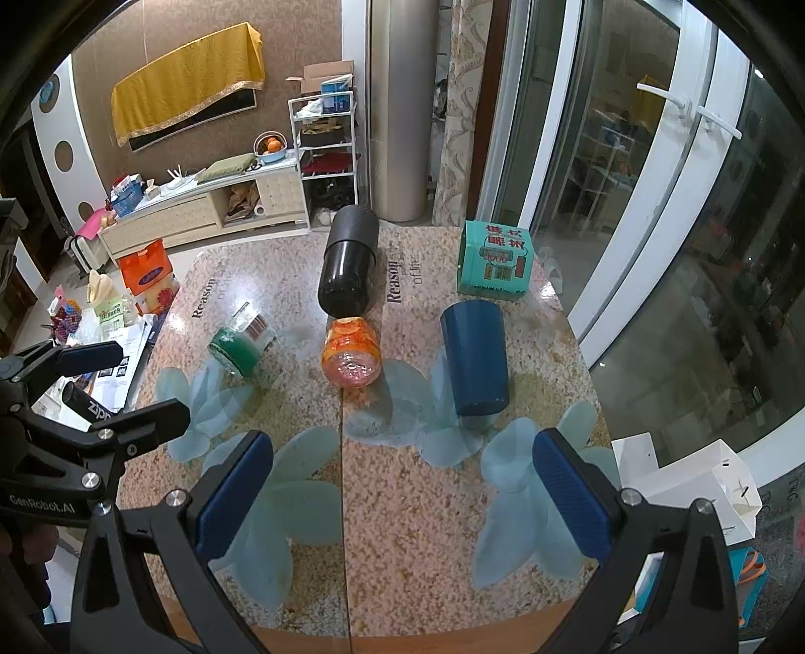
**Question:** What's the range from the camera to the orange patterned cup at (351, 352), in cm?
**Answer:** 30.9

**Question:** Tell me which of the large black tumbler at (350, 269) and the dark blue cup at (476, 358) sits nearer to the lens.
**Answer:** dark blue cup

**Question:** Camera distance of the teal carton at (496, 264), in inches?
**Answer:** 14.6

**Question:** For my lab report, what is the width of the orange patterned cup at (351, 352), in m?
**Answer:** 0.062

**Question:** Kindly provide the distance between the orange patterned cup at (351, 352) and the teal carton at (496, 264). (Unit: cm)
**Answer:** 21.0

